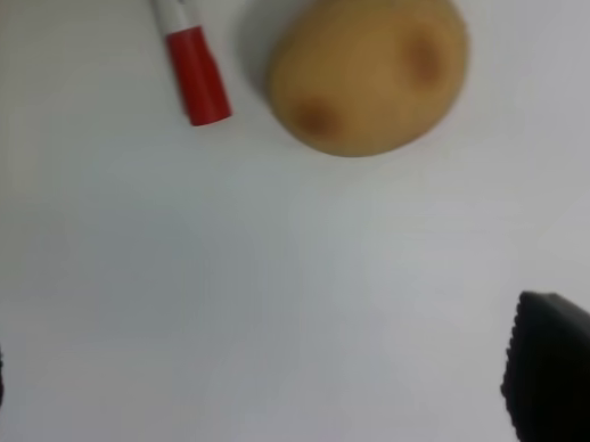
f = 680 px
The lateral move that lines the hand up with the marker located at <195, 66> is 2.3 centimeters to the left.
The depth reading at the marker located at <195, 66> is 26.7 centimeters.
